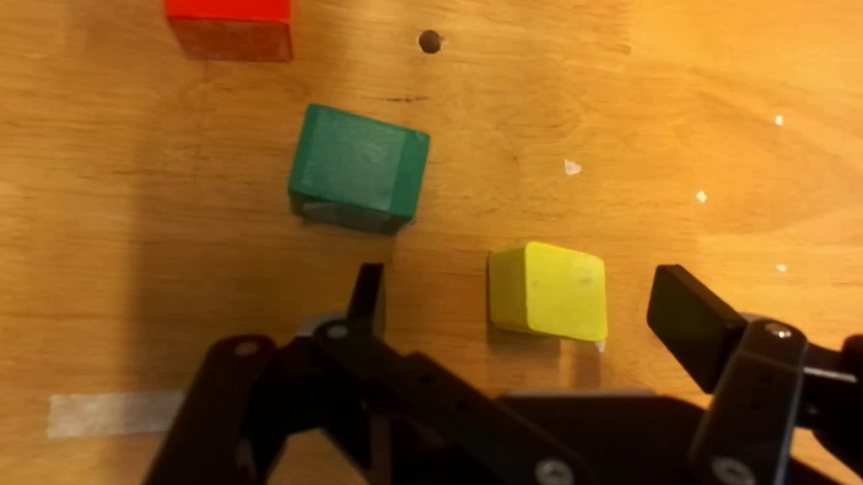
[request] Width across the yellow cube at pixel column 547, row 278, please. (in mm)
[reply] 29mm.
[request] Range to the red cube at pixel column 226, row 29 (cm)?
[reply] 16.0cm.
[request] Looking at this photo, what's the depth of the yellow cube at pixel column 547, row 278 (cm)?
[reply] 16.4cm.
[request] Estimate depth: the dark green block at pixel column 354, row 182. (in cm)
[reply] 14.5cm.
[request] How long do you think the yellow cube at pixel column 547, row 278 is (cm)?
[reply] 4.2cm.
